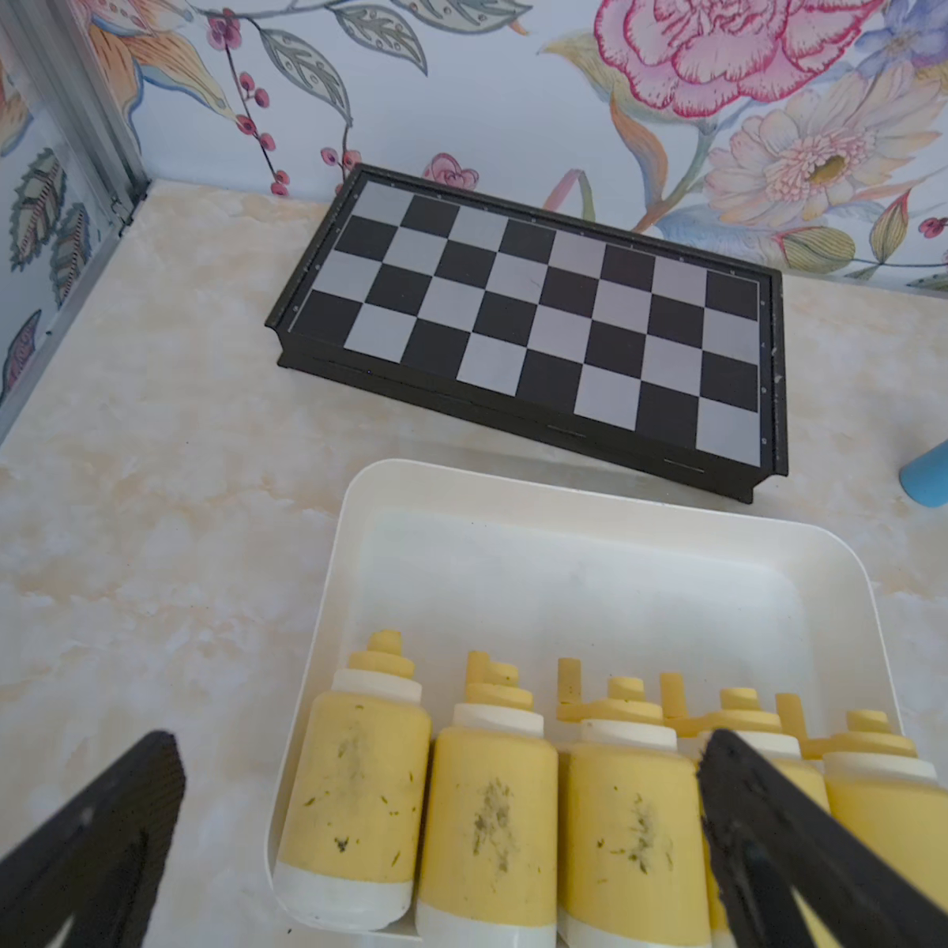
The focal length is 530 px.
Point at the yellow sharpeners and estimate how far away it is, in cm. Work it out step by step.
Pixel: (356, 787)
Endpoints: (296, 770), (425, 791)
Span in pixels = sqrt((425 - 296)**2 + (791 - 770)**2) = 131 px
Actual span ~ 4.5 cm
Distance = focal length * actual span / span in pixels = 530 * 4.5 / 131 = 18.2 cm
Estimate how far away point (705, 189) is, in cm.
41.1
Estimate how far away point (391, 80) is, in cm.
37.4
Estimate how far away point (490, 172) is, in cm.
42.2
